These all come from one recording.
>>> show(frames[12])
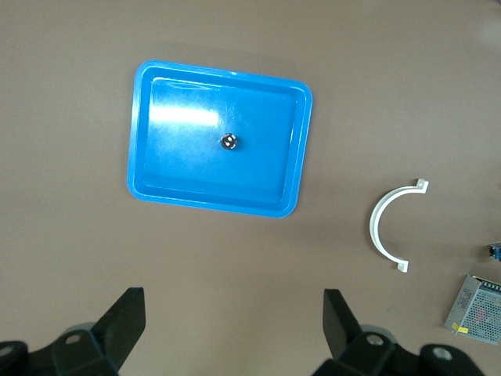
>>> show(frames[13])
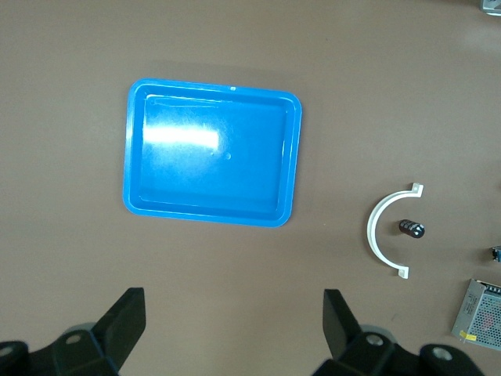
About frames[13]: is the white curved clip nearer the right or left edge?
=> right
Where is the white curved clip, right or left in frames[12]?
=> right
